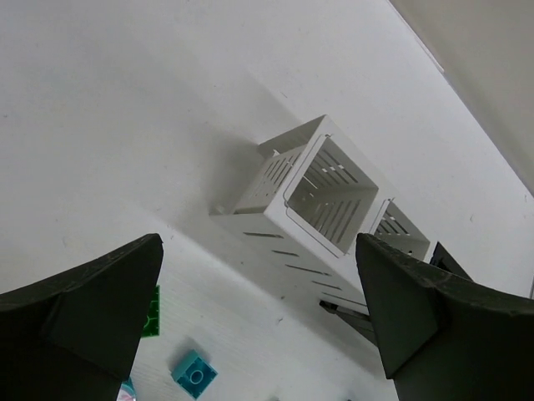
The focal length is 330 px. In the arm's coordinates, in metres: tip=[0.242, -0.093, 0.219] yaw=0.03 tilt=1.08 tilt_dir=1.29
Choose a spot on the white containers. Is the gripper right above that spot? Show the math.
White containers: pixel (321, 188)
Where the gripper would land: (160, 240)
Offset right in the image: about 0.163 m
Offset up in the image: about 0.058 m
Image right, in the arm's axes = (cos(yaw), sin(yaw)) = (cos(0.03), sin(0.03)) = (1.000, 0.030)
Image up, in the arm's axes = (-sin(yaw), cos(yaw)) = (-0.030, 1.000)
Move = offset right * image right + offset up * image up = 0.163 * (1.000, 0.030) + 0.058 * (-0.030, 1.000) = (0.161, 0.063) m
Goal = tip + move = (0.242, -0.093) + (0.161, 0.063) = (0.403, -0.030) m
Distance to move = sqrt(0.161^2 + 0.063^2) = 0.173 m
Lined up (within 0.02 m)? 0.173 >= 0.02, so no
